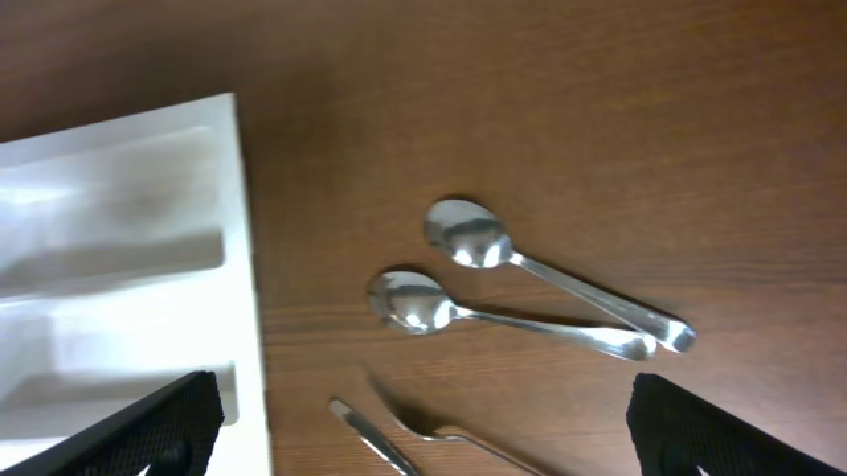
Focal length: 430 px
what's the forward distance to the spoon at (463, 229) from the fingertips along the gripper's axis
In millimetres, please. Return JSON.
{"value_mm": 202}
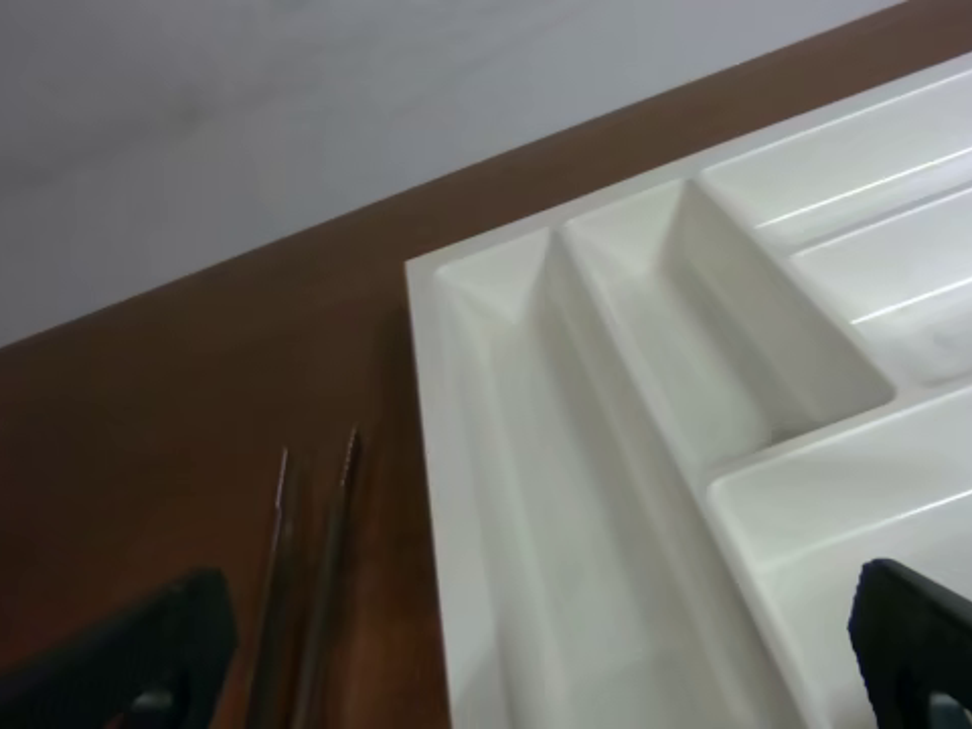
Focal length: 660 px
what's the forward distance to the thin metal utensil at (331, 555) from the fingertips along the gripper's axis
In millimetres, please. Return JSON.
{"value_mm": 166}
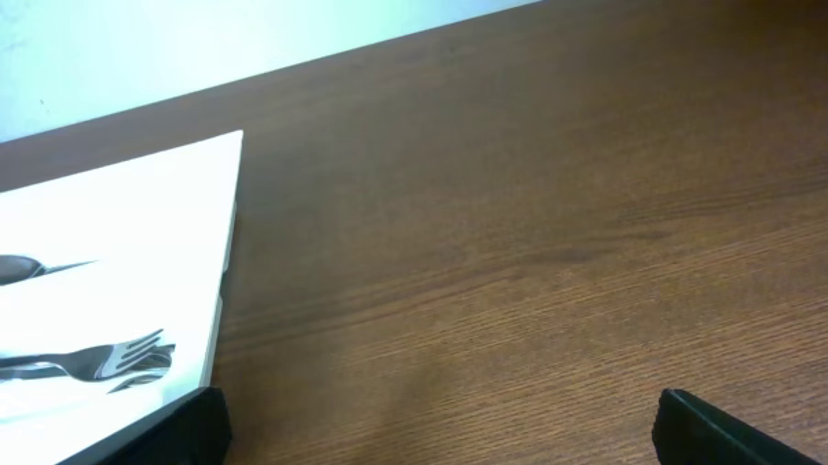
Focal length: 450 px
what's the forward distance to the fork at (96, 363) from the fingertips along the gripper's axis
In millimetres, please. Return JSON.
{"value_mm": 152}
